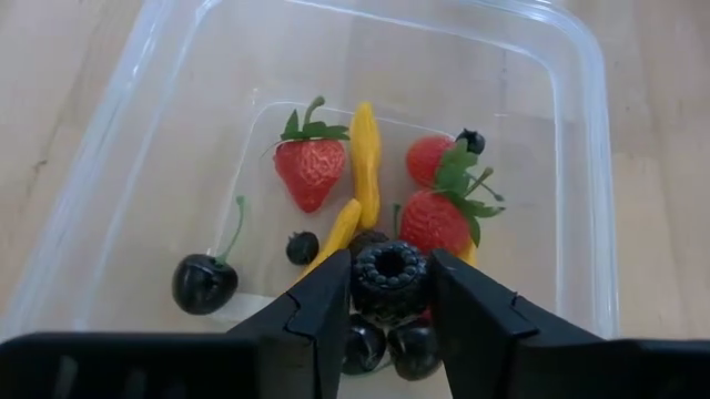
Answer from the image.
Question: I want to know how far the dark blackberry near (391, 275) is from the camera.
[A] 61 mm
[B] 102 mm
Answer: [B]

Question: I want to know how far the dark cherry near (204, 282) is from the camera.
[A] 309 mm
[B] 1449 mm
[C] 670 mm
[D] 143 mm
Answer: [D]

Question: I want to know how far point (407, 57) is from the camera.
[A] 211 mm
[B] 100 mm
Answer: [A]

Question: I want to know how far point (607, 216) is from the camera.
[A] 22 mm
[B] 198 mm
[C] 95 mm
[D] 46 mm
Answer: [B]

